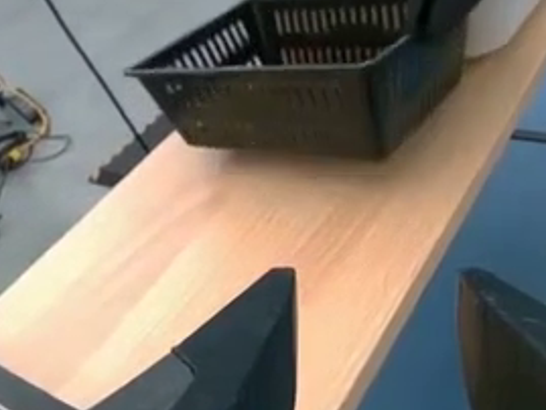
Give the depth of the spot at pixel (496, 218) relative to the camera. Answer in meters. Tell me briefly. About 0.477 meters from the camera.
Give the depth of the spot at pixel (118, 134) relative to the camera. Answer in meters. Tell me briefly. About 2.853 meters from the camera.
Give the depth of the spot at pixel (370, 94) relative to the camera. Answer in meters. Tell me briefly. About 0.278 meters from the camera.
